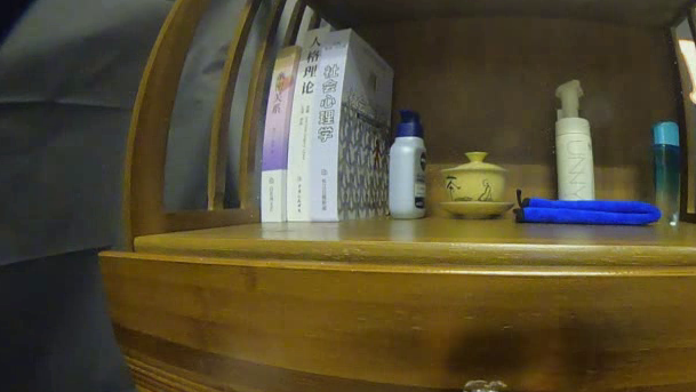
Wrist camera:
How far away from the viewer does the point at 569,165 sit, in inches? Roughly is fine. Approximately 15in
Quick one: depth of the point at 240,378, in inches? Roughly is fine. Approximately 7in
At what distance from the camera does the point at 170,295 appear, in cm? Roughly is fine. Approximately 21cm
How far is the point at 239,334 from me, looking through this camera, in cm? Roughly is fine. Approximately 18cm
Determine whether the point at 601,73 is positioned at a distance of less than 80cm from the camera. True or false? True
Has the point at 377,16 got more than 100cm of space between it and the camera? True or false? False
